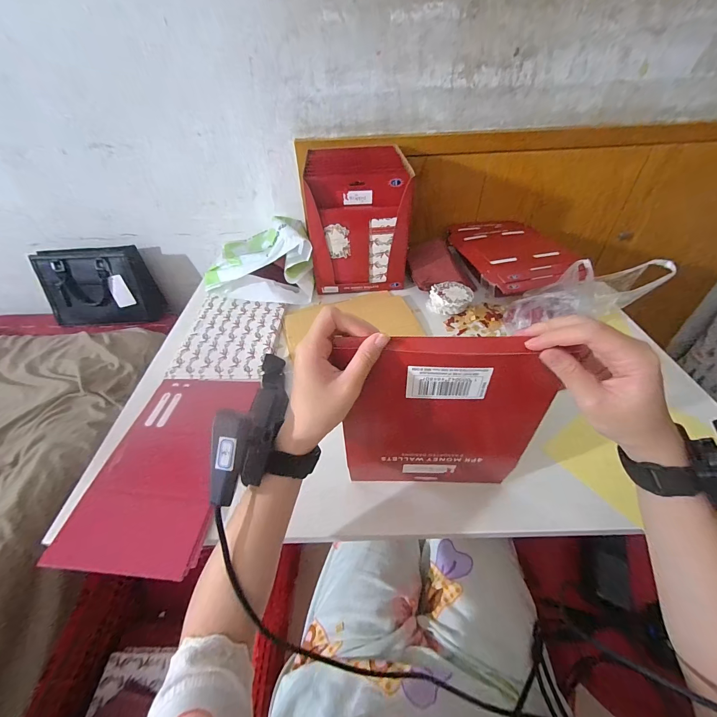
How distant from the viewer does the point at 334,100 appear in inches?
28.03

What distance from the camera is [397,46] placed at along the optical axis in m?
0.656

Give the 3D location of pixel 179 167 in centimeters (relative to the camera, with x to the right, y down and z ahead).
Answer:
(-44.2, -47.1, 79.1)

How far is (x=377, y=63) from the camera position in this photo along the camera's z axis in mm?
673

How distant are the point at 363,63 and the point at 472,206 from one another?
0.410m

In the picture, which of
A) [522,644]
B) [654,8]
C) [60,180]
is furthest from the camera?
[60,180]

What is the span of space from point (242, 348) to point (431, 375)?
1.432 feet

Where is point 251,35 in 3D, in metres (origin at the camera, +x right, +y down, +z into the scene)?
(-0.210, -0.633, 0.630)

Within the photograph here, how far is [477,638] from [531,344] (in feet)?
1.294

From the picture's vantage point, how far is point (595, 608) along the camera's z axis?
0.494 meters

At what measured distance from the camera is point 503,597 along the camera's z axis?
16.73 inches

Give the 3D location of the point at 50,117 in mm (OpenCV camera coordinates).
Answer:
(-688, -537, 716)

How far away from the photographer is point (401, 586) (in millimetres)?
453

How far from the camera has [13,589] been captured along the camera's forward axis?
0.466 meters

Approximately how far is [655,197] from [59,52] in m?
1.498

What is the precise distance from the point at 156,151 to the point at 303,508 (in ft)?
2.894

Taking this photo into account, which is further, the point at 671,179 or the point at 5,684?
the point at 671,179

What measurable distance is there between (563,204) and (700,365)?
33.15 inches

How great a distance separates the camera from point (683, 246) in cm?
104.1

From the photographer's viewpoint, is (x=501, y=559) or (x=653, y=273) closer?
(x=501, y=559)

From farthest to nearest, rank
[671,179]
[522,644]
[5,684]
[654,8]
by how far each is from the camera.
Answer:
[671,179] > [654,8] > [5,684] > [522,644]

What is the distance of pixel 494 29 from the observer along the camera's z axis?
647 millimetres

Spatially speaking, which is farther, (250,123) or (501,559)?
(250,123)
